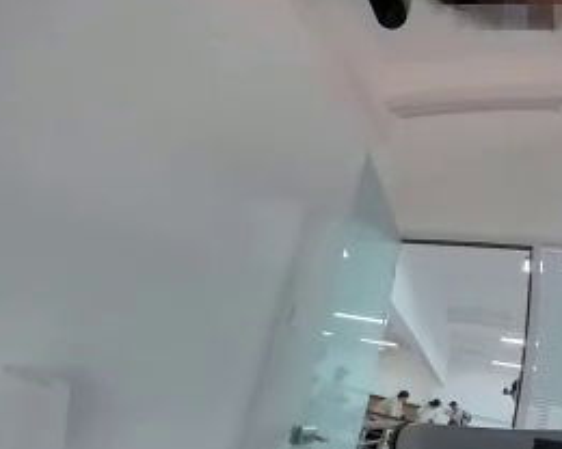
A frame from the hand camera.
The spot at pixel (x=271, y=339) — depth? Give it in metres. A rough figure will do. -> roughly 1.09m
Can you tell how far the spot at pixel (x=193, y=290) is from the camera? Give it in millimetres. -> roughly 855mm
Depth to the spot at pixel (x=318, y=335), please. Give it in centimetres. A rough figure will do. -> roughly 128cm
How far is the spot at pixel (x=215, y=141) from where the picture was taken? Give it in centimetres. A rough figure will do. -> roughly 93cm
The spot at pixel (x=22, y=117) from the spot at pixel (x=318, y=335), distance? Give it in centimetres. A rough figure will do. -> roughly 119cm
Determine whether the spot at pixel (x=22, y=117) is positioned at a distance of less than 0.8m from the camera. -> yes
